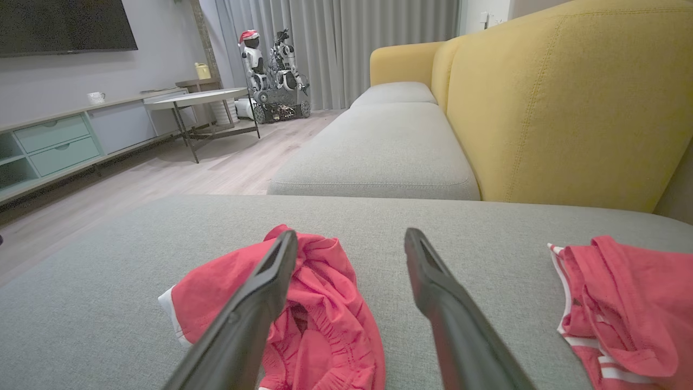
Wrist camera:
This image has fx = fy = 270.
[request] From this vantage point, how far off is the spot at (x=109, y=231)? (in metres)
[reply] 0.493
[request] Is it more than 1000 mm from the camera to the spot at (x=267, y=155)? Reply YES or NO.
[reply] YES
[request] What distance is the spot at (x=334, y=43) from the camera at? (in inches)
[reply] 141.6
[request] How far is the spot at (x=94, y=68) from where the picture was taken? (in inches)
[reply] 86.8
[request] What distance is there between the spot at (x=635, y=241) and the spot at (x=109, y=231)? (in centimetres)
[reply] 85.4
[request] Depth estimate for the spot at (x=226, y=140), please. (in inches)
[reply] 108.8
